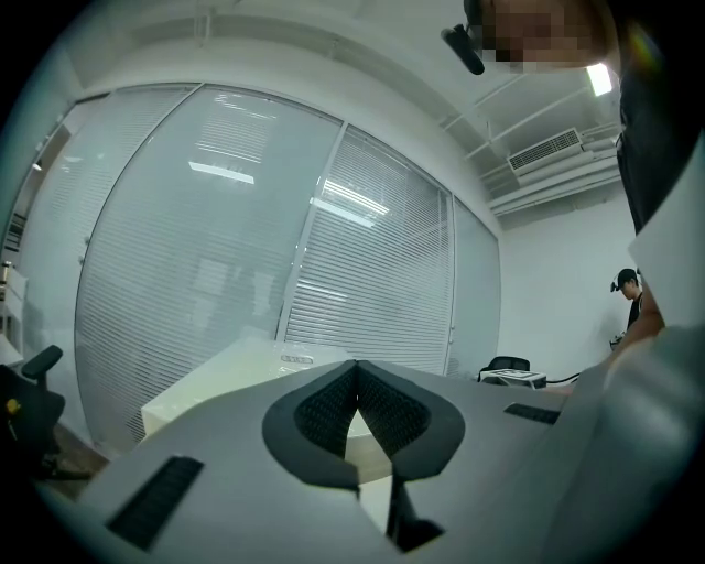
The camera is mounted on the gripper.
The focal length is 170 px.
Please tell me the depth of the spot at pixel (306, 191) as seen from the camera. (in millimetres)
Seen from the camera, the spot at pixel (306, 191) lies at a depth of 698 mm.

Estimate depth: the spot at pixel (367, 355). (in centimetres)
The distance between the lens and the spot at pixel (367, 355) is 74.5 cm.

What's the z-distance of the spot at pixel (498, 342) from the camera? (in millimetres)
In this image, the depth of the spot at pixel (498, 342) is roughly 1384 mm.

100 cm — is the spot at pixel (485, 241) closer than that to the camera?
no

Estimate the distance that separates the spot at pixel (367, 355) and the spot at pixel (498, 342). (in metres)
From the spot at pixel (367, 355) to the spot at pixel (498, 342) it is 1.632 m.

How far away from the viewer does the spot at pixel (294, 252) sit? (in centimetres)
In camera coordinates, the spot at pixel (294, 252) has a depth of 65.6 cm.

